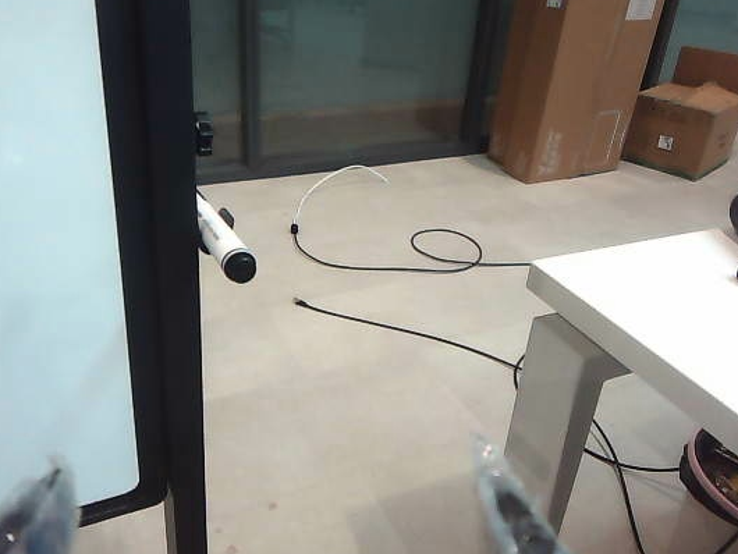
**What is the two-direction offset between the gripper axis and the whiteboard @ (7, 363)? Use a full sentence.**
It's 15.5 centimetres left and 13.9 centimetres down in the gripper's frame.

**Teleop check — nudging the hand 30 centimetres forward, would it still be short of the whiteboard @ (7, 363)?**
no

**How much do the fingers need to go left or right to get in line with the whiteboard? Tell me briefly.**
15.5 centimetres left or so.

